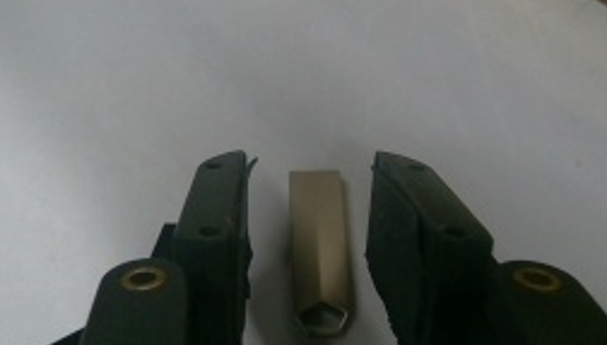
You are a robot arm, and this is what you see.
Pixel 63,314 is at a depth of 4.3 inches.
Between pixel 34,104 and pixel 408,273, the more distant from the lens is pixel 34,104.
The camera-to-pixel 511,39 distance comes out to 6.0 inches.
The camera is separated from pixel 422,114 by 5.4 inches.
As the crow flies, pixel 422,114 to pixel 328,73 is 1.1 inches.
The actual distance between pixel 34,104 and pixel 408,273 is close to 4.4 inches.
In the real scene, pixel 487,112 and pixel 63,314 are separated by 4.5 inches, point to point.
